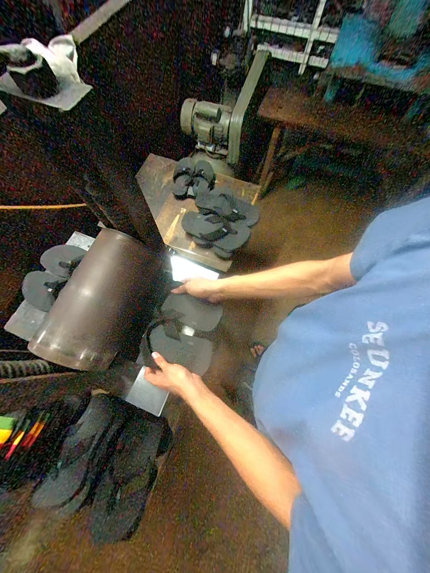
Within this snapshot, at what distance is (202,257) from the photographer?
86.8 centimetres

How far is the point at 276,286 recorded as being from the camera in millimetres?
462

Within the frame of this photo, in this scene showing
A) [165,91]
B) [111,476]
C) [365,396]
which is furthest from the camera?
[165,91]

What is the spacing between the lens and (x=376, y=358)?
0.194 m

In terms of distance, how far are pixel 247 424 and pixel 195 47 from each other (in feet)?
4.568

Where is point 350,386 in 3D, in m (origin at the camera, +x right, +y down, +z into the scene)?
(0.131, 0.097, 0.201)

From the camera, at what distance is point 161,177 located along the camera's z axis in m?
1.040

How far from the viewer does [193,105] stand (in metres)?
1.133

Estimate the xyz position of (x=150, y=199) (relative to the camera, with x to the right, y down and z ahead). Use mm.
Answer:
(-305, -413, 986)

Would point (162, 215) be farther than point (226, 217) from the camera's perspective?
Yes

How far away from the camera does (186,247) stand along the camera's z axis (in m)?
0.949

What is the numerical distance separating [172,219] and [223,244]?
313 millimetres

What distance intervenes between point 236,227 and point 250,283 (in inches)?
17.83

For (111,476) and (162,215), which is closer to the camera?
(111,476)

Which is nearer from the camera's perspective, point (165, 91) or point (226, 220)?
point (226, 220)

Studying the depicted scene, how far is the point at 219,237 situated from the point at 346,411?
755 mm

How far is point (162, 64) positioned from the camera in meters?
1.009

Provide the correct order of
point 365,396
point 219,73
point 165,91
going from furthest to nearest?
point 165,91, point 219,73, point 365,396

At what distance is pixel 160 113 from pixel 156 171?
44.6 cm

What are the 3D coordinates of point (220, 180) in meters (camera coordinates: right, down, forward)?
(0.025, -0.524, 1.025)

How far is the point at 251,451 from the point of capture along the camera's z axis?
13.91 inches

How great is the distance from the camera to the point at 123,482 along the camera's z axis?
30.5 centimetres

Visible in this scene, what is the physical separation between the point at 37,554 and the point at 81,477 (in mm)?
84
